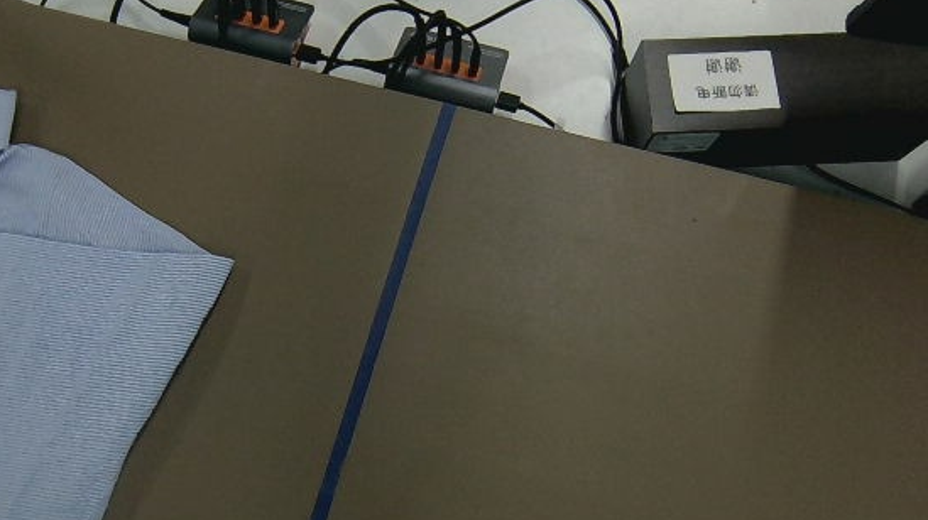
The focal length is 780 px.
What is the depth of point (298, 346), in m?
0.521
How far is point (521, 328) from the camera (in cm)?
52.1
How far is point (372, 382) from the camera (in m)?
0.514
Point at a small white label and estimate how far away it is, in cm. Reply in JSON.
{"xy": [712, 81], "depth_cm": 59.6}
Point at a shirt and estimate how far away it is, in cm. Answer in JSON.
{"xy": [24, 309], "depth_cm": 53.0}
